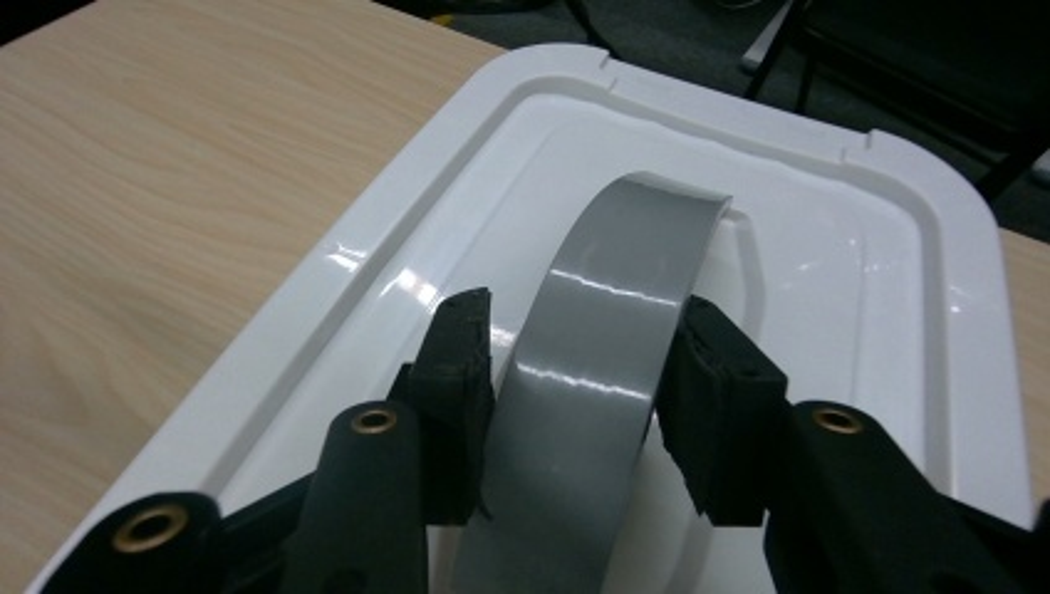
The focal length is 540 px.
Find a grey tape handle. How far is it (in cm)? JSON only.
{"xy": [573, 407], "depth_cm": 9.0}
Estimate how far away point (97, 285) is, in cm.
28.3
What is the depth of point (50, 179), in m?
0.322
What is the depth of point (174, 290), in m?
0.284
